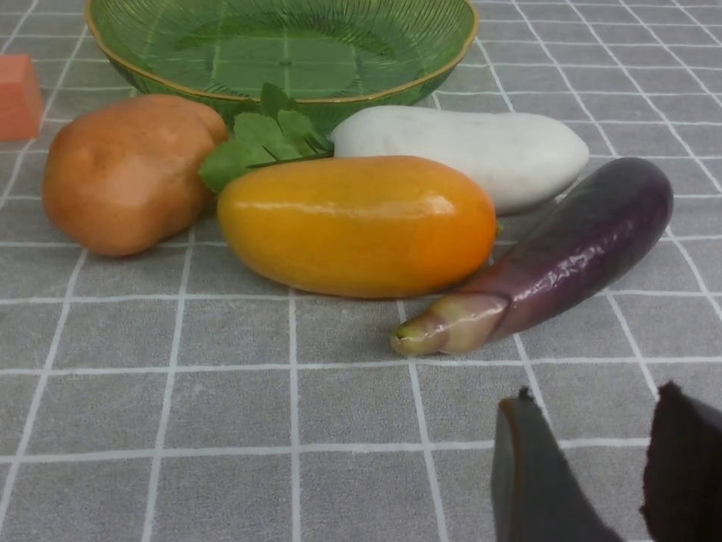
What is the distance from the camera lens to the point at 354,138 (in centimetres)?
31.8

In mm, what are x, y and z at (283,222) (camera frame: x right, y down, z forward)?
(-30, -19, 267)

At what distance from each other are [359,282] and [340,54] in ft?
0.865

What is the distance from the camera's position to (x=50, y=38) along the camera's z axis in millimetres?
483

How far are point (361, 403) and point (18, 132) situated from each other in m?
0.260

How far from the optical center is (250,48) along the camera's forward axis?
485 mm

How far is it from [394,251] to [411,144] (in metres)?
0.066

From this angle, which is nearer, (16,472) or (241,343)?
(16,472)

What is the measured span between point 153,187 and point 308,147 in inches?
2.93

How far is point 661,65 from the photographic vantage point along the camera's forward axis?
0.508 meters

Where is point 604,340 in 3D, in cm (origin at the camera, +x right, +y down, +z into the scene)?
(10.4, 3.0, 29.7)

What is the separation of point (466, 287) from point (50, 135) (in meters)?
0.261

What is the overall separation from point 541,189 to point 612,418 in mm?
114

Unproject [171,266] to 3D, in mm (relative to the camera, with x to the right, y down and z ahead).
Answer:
(-88, -2, 311)

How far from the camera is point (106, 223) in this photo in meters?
0.279

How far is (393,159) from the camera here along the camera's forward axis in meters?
0.287

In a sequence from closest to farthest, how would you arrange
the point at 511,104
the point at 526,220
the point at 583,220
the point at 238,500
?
1. the point at 238,500
2. the point at 583,220
3. the point at 526,220
4. the point at 511,104

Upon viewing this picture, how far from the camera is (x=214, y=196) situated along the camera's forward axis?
31.3 cm

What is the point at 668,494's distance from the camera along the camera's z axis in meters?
0.106

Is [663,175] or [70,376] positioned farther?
[663,175]

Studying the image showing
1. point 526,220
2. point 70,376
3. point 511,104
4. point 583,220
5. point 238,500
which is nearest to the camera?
point 238,500

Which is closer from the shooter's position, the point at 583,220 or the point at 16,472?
the point at 16,472

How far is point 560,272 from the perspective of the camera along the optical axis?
0.929 ft
